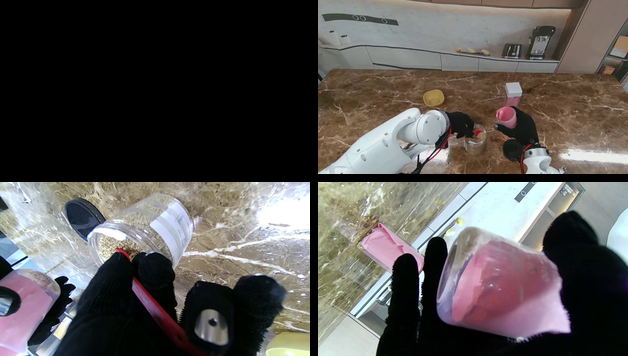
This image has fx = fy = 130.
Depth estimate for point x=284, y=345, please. 19.2 cm
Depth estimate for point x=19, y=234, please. 44.0 cm
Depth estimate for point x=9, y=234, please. 48.8 cm
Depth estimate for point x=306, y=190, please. 10.1 cm
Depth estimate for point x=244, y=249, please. 15.4 cm
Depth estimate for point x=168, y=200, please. 13.7 cm
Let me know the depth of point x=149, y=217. 11.2 cm
